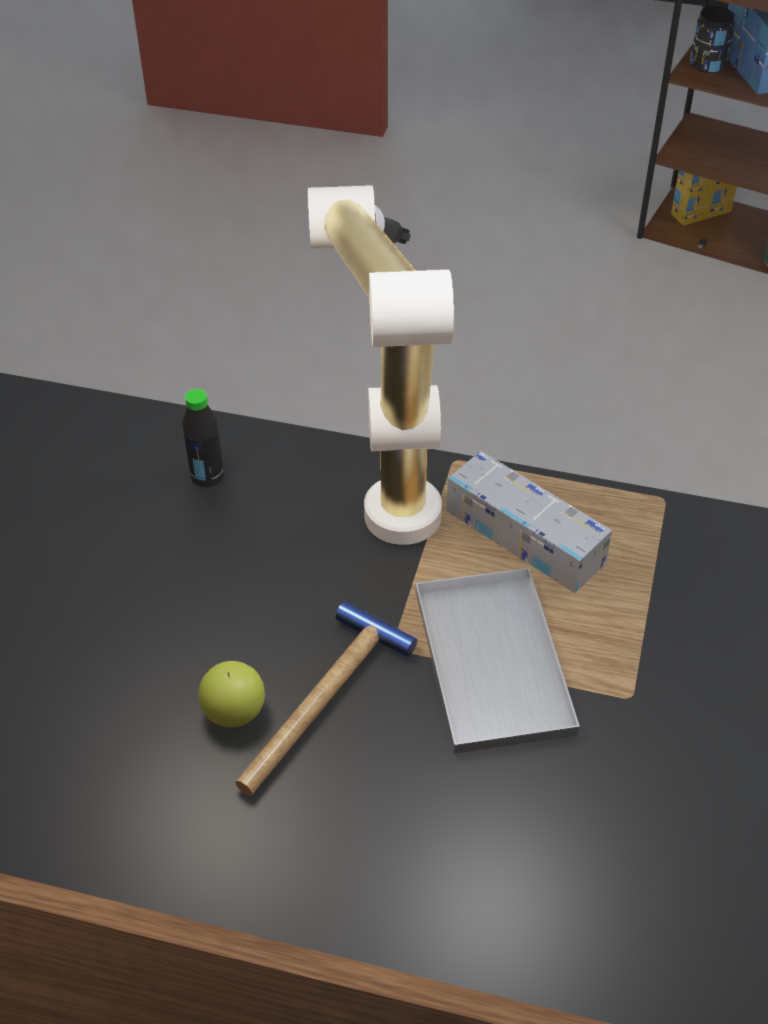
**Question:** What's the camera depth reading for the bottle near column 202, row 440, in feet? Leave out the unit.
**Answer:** 6.1

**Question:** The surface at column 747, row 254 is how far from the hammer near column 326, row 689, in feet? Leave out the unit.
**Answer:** 7.5

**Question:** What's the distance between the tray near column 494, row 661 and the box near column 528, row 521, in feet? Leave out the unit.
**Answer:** 0.7

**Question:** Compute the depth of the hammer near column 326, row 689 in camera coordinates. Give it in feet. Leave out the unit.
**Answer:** 5.4

